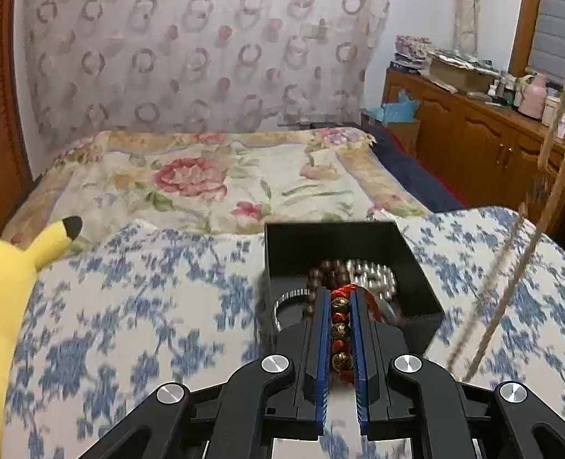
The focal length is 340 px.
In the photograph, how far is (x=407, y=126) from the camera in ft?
5.90

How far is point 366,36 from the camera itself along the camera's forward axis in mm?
1888

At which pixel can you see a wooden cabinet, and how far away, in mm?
(479, 136), 1425 mm

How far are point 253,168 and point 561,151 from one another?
4.028 ft

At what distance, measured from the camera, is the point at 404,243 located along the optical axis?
11.73 inches

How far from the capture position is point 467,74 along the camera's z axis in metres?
1.46

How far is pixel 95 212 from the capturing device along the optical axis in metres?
0.85

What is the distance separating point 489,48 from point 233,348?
225.4 centimetres

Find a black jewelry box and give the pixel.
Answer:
(341,236)

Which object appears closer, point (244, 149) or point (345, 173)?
point (345, 173)

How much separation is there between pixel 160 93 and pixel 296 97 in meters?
0.86

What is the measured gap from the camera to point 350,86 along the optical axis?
6.818 feet

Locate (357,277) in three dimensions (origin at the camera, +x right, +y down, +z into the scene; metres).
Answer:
(0.071, 0.047, 0.319)

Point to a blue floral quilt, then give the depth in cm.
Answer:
[132, 312], 29.0 cm

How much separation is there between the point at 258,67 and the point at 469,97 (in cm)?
123.9

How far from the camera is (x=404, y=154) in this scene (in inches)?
52.20

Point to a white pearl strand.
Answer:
(375,273)

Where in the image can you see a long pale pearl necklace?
(536, 235)

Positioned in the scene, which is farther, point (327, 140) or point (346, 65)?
point (346, 65)

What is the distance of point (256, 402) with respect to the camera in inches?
2.70

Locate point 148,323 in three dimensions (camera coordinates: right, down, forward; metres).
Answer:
(-0.123, 0.084, 0.282)

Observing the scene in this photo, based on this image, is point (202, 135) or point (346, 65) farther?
point (346, 65)
